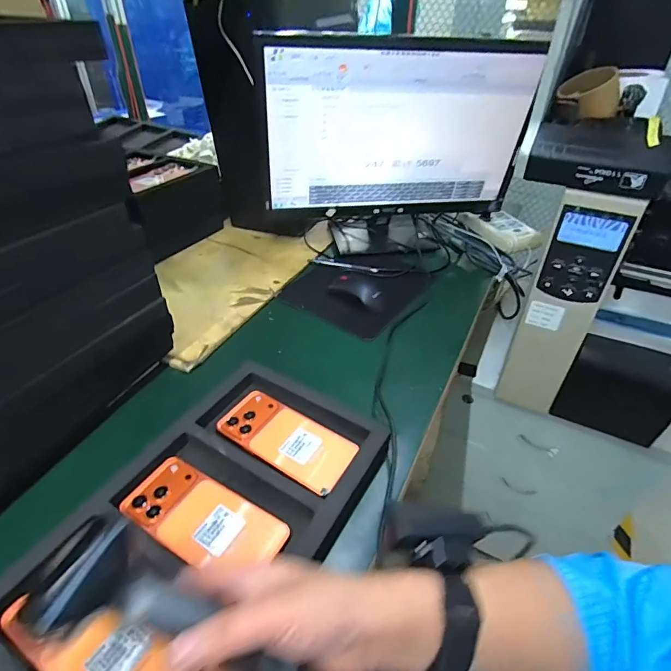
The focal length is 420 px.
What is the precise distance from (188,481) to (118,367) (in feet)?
0.578

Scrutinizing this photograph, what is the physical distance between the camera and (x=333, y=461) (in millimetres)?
470

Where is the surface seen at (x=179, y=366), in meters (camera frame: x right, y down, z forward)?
(-0.223, 0.044, 0.600)

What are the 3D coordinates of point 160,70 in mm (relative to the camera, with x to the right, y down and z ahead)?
(-682, -1033, 1638)

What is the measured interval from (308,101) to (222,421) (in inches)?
21.25

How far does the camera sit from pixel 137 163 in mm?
957

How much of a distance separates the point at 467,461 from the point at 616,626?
2.308 feet

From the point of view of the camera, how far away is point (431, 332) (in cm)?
68.1

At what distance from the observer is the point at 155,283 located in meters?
0.523

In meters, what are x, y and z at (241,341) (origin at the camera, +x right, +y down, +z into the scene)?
(-0.145, 0.010, 0.654)

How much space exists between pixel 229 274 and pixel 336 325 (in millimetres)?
251

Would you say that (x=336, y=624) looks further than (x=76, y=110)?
No

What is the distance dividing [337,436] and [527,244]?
0.677m

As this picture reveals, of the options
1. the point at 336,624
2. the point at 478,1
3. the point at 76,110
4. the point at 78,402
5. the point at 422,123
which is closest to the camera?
the point at 336,624

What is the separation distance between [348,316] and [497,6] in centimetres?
112.0

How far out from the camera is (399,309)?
0.708 metres

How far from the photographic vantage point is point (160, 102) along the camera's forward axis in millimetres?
1668

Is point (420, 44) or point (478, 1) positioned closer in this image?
point (420, 44)

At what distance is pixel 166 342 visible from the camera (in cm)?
58.2

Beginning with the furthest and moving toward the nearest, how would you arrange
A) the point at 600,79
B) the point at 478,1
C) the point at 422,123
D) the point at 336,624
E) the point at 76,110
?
1. the point at 478,1
2. the point at 422,123
3. the point at 600,79
4. the point at 76,110
5. the point at 336,624

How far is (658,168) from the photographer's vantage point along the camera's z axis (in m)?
0.504

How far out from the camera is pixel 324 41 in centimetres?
64.7

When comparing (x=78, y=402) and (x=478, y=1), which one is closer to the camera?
(x=78, y=402)
